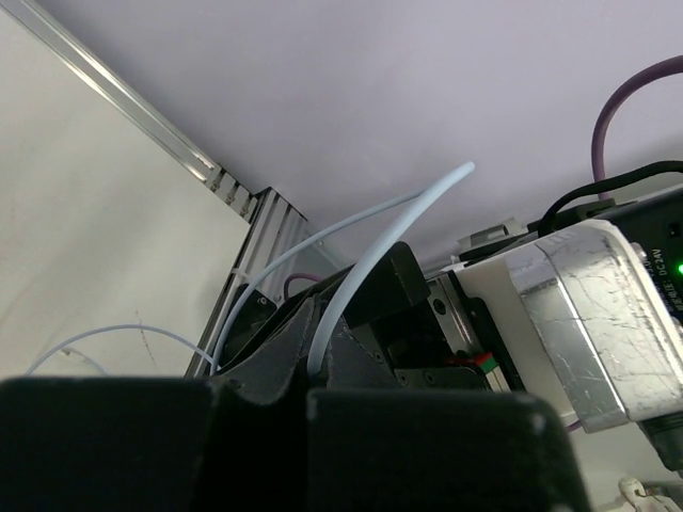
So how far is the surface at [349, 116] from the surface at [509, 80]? 20.6 centimetres
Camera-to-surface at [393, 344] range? 18.6 centimetres
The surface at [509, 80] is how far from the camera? 50.0 centimetres
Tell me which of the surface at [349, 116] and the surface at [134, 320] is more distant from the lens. The surface at [349, 116]
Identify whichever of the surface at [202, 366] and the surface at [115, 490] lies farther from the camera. The surface at [202, 366]
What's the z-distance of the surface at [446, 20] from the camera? 45.9 centimetres
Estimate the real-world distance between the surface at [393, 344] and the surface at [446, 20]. 41.8 centimetres
